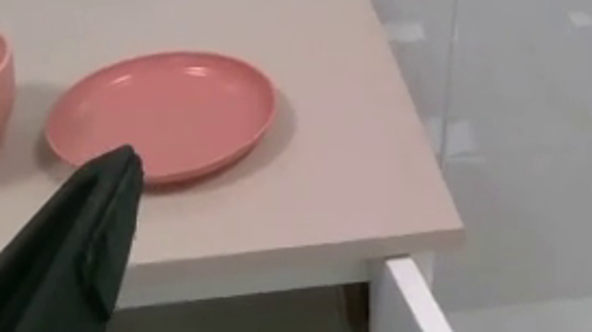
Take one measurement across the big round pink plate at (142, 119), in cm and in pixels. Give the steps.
Real size ≈ 16.7 cm
Edge pixels: (48, 119), (272, 119)
Size in pixels = 272 - 48 = 224 px
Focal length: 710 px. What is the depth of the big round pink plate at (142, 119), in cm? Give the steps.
Distance from the camera = focal length × real size / size in pixels = 710 × 16.7 / 224 = 52.9 cm
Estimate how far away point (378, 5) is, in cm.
98.9
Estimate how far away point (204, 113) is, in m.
0.558
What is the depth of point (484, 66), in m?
1.080
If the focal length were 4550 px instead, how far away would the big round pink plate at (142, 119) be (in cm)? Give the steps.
Distance from the camera = focal length × real size / size in pixels = 4550 × 16.7 / 224 = 339.2 cm
